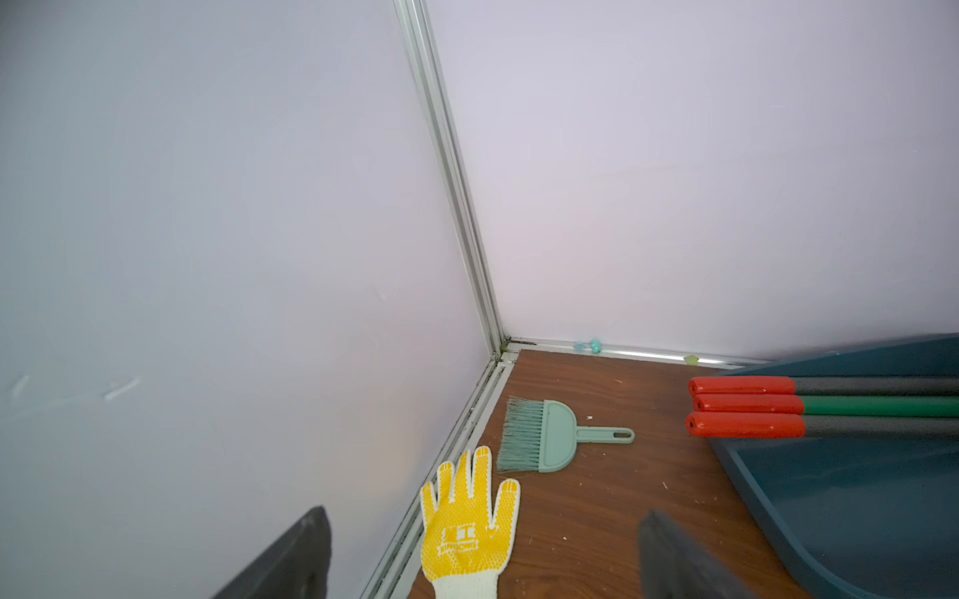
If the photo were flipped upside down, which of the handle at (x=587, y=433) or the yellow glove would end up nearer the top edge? the yellow glove
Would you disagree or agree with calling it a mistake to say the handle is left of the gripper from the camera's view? agree
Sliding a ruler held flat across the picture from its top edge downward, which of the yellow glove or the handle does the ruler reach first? the handle
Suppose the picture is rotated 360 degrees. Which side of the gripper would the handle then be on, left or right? right
